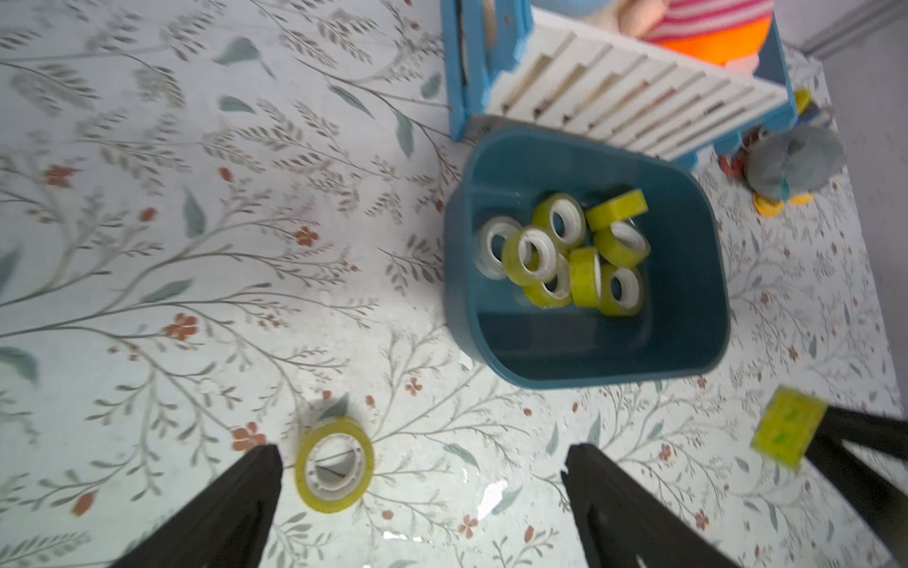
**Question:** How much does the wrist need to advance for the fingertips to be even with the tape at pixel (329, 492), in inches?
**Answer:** 2 in

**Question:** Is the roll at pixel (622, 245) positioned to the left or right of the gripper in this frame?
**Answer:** right

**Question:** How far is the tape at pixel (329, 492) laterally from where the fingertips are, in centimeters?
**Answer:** 6 cm to the left

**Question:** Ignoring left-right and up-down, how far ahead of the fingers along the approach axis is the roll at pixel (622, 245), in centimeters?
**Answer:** 21 cm

